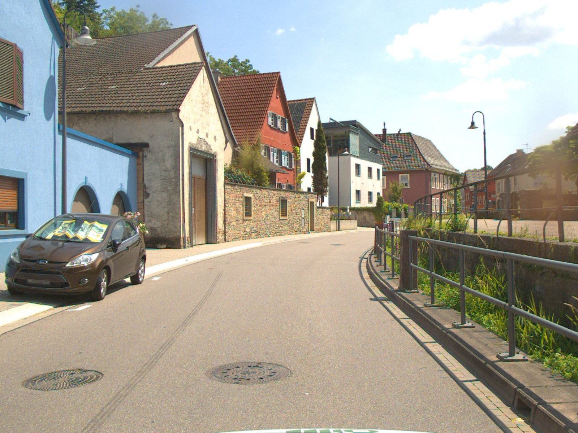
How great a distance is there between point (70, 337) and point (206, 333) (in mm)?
1731

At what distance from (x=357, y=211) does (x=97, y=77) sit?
37583 millimetres

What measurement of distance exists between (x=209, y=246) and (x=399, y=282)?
50.8ft

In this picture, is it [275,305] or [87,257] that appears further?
[87,257]

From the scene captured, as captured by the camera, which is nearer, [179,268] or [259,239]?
[179,268]

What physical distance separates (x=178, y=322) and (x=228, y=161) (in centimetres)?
2871

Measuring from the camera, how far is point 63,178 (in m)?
16.8

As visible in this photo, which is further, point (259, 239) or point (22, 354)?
point (259, 239)

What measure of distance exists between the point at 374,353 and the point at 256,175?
29.4 metres

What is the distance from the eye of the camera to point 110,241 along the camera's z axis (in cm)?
1112

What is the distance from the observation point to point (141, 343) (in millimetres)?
7032

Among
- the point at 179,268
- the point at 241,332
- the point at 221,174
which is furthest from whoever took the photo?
the point at 221,174

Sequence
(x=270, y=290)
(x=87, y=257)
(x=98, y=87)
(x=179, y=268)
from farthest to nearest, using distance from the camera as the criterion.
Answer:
(x=98, y=87)
(x=179, y=268)
(x=270, y=290)
(x=87, y=257)

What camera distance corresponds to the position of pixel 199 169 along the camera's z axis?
1095 inches

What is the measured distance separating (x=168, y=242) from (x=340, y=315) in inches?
644

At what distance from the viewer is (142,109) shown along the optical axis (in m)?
24.2

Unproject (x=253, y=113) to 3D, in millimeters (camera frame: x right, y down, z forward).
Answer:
(-2589, -7133, 42382)

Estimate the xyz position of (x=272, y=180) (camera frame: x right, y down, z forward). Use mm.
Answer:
(-1101, -2351, 39694)

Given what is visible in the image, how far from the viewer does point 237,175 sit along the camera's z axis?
32.9 m

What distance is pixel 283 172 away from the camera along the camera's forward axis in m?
39.6

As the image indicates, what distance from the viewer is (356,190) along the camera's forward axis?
66.5 meters

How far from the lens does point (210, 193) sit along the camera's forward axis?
28.7m

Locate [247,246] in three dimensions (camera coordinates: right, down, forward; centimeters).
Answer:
(-194, 136, 2748)
